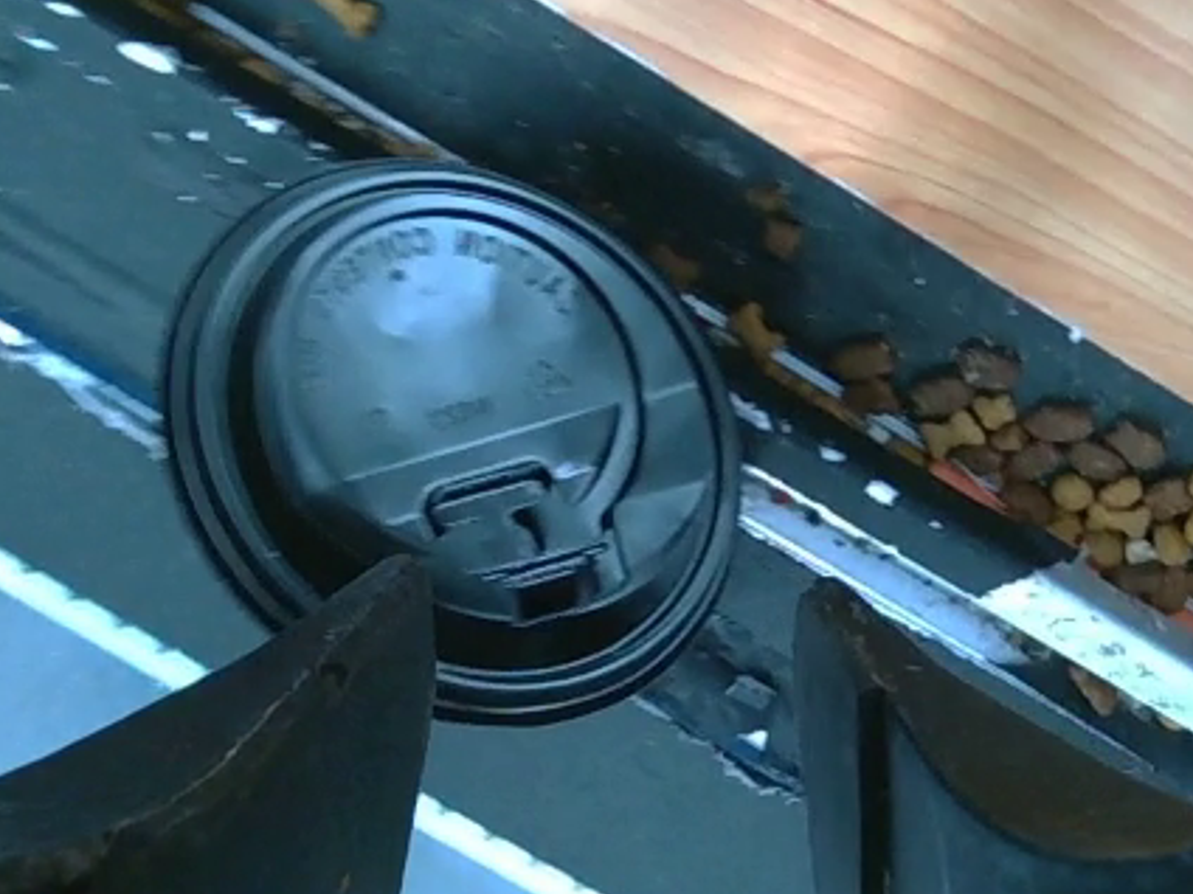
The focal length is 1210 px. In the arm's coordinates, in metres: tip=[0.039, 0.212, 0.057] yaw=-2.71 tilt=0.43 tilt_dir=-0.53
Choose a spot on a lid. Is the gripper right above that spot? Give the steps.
Lid: pixel (443, 378)
Spot straight below the gripper: (690, 426)
Error right in the image: about -0.041 m
Error up in the image: about 0.002 m
Image right, in the arm's axes = (cos(yaw), sin(yaw)) = (cos(-2.71), sin(-2.71)) = (-0.908, -0.418)
Image up, in the arm's axes = (-sin(yaw), cos(yaw)) = (0.418, -0.908)
Move = error right * image right + error up * image up = -0.041 * (-0.908, -0.418) + 0.002 * (0.418, -0.908) = (0.038, 0.015) m
Goal = tip + move = (0.039, 0.212) + (0.038, 0.015) = (0.077, 0.227) m
Length of the move = sqrt(0.038^2 + 0.015^2) = 0.041 m
Lined up (within 0.02 m)? 0.041 >= 0.02, so no
